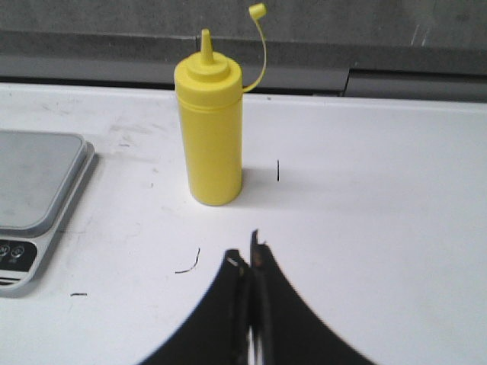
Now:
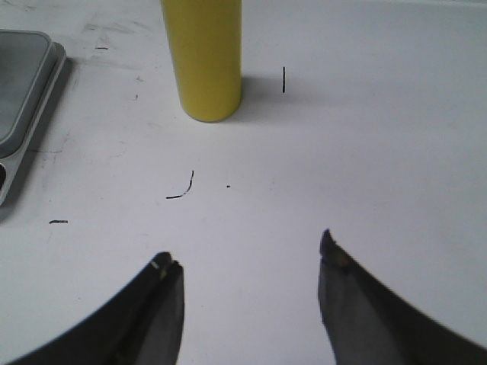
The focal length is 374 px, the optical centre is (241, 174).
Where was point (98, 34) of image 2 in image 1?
[122, 134]
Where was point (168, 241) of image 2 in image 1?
[176, 312]
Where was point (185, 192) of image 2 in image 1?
[192, 267]
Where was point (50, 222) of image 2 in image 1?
[72, 295]
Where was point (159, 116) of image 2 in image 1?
[171, 201]
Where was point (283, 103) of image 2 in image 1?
[278, 189]
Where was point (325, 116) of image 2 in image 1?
[314, 201]
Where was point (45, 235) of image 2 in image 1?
[66, 307]
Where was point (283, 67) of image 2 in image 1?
[277, 160]
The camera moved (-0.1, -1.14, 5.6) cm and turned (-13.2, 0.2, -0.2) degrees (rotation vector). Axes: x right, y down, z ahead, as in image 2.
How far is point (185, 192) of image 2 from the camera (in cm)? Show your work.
Same point in image 1: (192, 267)
Lens distortion: small
With the camera's turn undone = (192, 267) rotated by (13.2, -0.2, 0.2) degrees = (192, 179)
Parallax in y = 179 - 192 = -13 px
Pixels from centre = 179 - 174 = 5 px
Depth = (focal length * move down - pixels from centre * move ahead) / parallax = (374 * (-1.14) - 5 * 5.6) / (-13) = (-426.36 - 28) / (-13) = -454.36 / (-13) = 35.0 cm
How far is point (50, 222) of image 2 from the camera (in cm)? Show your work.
Same point in image 1: (72, 295)
Lens distortion: small
With the camera's turn undone = (72, 295) rotated by (13.2, -0.2, 0.2) degrees = (78, 204)
Parallax in x = 78 - 50 = 28 px
Pixels from centre = 78 - 241 = -163 px
Depth = (focal length * move right - pixels from centre * move ahead) / parallax = (374 * (-0.1) - (-163) * 5.6) / 28 = (-37.4 - (-912.8)) / 28 = 875.4 / 28 = 31.3 cm
